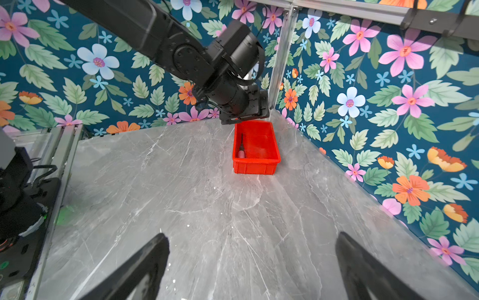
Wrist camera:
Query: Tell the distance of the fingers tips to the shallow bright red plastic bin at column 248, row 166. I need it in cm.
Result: 37.6
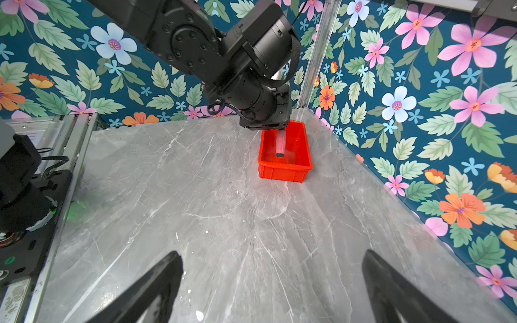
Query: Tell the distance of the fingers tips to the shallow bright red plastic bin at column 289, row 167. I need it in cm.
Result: 34.3
